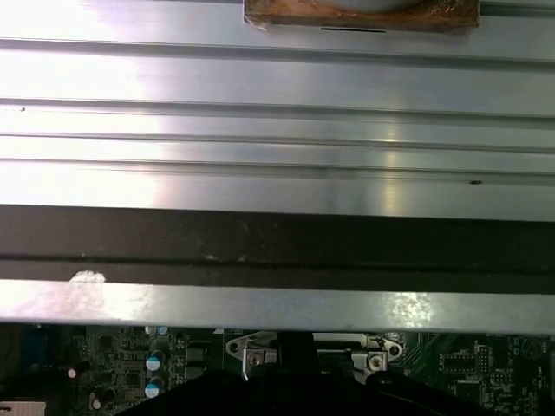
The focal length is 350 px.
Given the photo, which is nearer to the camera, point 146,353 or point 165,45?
point 146,353

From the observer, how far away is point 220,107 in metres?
0.231

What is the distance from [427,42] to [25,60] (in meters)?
0.272

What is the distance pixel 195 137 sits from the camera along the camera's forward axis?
0.233 meters

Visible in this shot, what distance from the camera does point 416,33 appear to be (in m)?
0.235

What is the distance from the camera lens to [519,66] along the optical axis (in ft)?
0.778

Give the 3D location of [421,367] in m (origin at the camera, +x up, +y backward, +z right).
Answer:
(-0.093, -0.202, 0.086)

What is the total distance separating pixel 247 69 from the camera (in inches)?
9.09

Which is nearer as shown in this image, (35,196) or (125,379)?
(125,379)

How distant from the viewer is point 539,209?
23.8 cm

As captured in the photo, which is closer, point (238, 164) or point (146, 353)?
point (146, 353)

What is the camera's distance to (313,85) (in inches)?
9.15

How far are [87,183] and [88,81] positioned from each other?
6.8cm

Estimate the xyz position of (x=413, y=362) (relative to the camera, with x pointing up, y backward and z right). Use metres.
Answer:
(-0.090, -0.202, 0.081)

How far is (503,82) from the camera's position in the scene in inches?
9.32

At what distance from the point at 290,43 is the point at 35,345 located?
0.789 ft

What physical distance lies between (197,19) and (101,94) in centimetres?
8.2

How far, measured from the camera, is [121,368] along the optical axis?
197 millimetres

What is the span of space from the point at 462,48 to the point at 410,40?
37 millimetres

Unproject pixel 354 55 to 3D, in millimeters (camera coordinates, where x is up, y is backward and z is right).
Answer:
(107, -233, 54)

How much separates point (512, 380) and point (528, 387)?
0.010 metres
